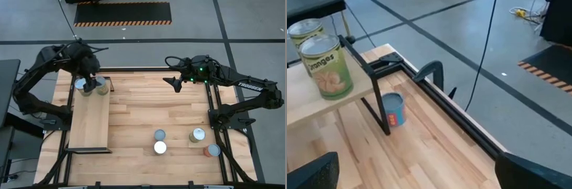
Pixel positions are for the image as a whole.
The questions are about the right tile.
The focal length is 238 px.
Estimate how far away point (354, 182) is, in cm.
48.4
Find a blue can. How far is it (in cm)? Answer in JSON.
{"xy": [394, 109], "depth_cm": 54.1}
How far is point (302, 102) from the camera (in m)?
0.452
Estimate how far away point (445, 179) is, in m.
0.463
